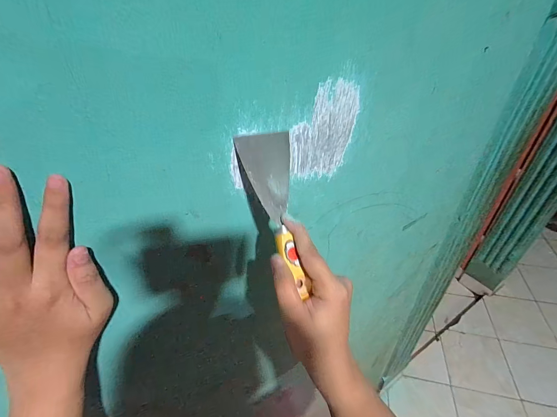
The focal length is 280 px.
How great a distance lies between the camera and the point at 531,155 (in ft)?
4.253

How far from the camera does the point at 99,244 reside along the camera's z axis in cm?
23.7

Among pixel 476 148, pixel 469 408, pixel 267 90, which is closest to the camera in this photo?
pixel 267 90

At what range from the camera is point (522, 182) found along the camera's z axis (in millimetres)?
1368

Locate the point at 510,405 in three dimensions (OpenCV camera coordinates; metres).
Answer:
(1.011, 0.860, 1.235)

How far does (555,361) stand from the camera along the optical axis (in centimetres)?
131.2

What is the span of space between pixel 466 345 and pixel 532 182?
0.863 metres

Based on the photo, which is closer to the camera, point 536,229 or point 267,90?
point 267,90

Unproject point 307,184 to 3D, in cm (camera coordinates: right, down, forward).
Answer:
(3.5, -2.9, 33.9)

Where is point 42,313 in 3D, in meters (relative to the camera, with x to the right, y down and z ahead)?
(-0.166, 0.074, 0.200)

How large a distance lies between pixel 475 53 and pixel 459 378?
1.520 m

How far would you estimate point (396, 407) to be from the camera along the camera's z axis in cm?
126.3

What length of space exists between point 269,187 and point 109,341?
234 millimetres

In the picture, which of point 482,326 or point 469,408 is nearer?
point 469,408

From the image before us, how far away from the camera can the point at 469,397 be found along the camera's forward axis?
127.7 cm

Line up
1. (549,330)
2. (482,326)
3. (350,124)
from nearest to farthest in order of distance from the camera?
(350,124), (549,330), (482,326)

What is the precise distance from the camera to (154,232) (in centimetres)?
26.4

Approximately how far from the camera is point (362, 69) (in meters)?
0.292

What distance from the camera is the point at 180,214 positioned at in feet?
0.874

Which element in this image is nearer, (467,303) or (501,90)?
(501,90)

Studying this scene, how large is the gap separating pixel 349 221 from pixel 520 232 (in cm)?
155.2

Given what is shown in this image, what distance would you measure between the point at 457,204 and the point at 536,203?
1.131 metres

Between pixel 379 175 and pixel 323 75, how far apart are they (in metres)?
0.205
